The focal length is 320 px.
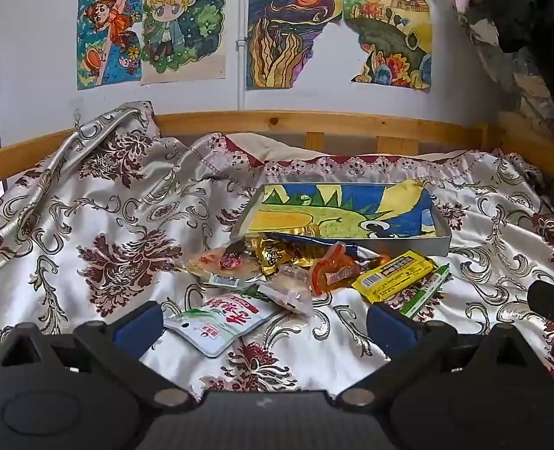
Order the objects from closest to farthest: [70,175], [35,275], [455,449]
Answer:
1. [455,449]
2. [35,275]
3. [70,175]

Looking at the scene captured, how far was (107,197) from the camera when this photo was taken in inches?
20.36

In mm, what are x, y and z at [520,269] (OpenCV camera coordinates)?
(397, 70, 403)

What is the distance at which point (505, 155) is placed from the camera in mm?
617

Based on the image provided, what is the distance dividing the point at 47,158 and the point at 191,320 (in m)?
0.411

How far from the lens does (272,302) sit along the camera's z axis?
0.355 meters

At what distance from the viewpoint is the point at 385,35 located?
73.8cm

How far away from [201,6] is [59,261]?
0.776 m

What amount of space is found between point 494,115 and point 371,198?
22.21 inches

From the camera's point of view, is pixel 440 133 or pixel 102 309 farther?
pixel 440 133

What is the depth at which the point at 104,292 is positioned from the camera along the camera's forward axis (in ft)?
1.166

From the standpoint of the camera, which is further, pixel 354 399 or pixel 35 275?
pixel 35 275

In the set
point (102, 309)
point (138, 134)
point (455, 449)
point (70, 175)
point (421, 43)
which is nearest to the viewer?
point (455, 449)

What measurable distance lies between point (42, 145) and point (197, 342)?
52.0 cm

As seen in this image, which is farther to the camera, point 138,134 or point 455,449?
point 138,134

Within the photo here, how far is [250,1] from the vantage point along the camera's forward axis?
722 mm

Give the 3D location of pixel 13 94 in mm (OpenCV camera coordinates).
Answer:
(-998, -504, 825)

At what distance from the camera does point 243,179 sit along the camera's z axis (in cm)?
72.2

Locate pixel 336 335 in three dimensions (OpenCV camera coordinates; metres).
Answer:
(0.063, 0.115, 0.317)

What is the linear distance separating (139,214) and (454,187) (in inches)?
27.30

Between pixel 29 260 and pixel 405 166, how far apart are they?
75.4cm

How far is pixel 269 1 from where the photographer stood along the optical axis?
0.721m

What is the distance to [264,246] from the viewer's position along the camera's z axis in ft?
1.561
